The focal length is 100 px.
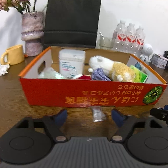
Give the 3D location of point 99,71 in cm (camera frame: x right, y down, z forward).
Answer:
(3.9, -3.2, 23.6)

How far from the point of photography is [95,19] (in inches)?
14.10

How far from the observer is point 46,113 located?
177 millimetres

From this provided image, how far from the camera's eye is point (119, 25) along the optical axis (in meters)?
0.445

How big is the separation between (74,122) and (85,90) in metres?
0.064

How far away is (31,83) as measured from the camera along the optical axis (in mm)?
151

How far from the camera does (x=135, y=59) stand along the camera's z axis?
1.068 ft

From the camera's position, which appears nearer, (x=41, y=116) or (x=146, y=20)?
(x=41, y=116)

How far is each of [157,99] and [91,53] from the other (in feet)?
0.899

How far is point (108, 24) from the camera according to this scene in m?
0.470

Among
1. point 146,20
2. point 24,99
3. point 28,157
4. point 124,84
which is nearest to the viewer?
point 28,157

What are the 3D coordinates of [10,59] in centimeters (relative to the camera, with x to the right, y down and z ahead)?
(-34.4, -11.6, 34.6)

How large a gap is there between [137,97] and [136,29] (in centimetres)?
50.7

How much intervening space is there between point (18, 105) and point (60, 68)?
0.145 m

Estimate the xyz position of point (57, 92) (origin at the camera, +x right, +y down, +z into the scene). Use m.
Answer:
(-0.047, 0.014, 0.166)

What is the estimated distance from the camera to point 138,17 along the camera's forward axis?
0.420 meters

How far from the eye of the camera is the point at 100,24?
47.3cm

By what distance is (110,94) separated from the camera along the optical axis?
175 mm

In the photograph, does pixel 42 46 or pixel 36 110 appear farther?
pixel 42 46

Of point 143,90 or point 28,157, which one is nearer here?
point 28,157

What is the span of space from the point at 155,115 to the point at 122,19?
0.543 meters

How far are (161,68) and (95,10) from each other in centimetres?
57.7

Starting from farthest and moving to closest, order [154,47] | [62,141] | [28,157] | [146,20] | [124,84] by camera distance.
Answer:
1. [154,47]
2. [146,20]
3. [124,84]
4. [62,141]
5. [28,157]
